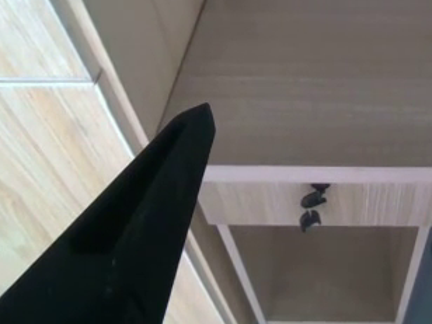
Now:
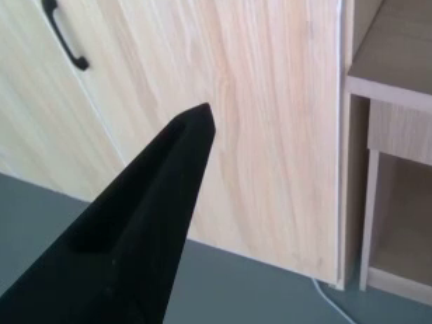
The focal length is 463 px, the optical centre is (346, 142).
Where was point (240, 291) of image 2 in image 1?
out of view
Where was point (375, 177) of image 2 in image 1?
[234, 246]
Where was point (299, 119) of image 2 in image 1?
hidden
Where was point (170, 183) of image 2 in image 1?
on the gripper
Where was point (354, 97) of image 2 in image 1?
hidden
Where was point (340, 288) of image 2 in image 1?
out of view
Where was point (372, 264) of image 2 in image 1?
[269, 318]
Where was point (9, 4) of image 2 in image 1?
out of view
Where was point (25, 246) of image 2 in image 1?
out of view
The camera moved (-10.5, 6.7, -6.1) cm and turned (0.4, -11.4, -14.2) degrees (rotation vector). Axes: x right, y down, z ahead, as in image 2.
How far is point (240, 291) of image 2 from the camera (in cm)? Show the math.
In image 1: out of view, so can't triangulate
Depth by eye ≈ 108.7 cm
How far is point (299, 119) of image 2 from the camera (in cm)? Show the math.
In image 1: hidden, so can't triangulate
Depth by eye ≈ 64.3 cm
